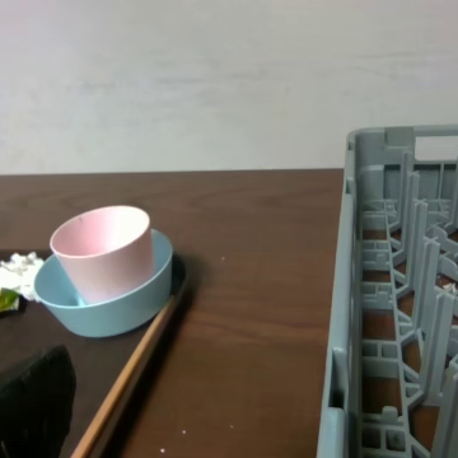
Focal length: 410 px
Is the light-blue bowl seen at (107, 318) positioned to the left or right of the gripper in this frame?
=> Left.
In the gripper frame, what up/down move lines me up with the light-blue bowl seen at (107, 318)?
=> Down 12.7 cm.
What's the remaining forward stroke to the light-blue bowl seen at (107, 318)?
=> About 19.0 cm.
